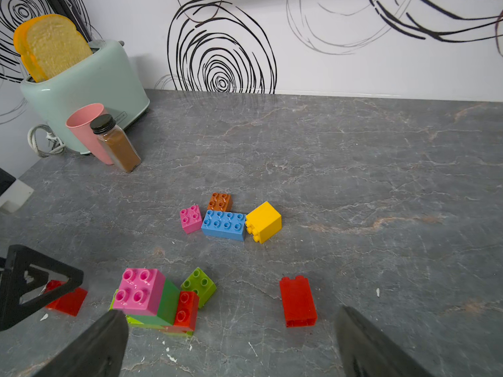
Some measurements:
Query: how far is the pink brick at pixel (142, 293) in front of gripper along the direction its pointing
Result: 6.5 cm.
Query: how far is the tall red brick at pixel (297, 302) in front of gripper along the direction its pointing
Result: 10.0 cm.
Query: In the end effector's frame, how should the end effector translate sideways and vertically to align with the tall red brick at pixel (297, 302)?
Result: Right 6.9 cm and down 11.4 cm.
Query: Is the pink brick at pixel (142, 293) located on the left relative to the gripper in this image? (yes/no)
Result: Yes.
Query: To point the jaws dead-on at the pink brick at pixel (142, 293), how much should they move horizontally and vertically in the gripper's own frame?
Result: Left 7.3 cm and down 6.2 cm.
